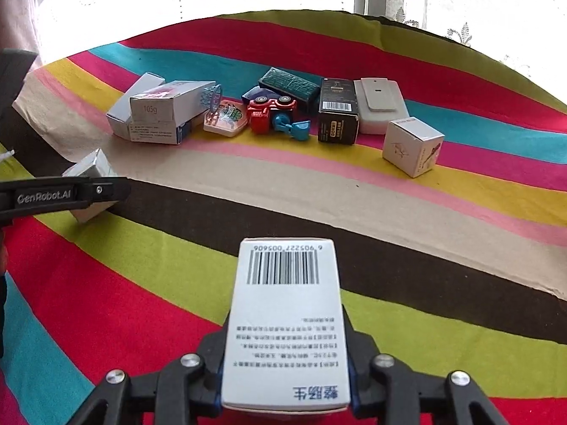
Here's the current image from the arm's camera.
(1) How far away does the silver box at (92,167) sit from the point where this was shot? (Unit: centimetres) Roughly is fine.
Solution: Looks like 15cm.
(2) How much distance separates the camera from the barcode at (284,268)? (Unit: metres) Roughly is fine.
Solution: I'd say 0.10m.
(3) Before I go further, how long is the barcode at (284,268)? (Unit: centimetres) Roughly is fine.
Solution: I'd guess 3cm.
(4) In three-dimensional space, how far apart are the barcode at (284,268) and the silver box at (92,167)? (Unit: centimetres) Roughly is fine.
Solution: Just about 17cm.
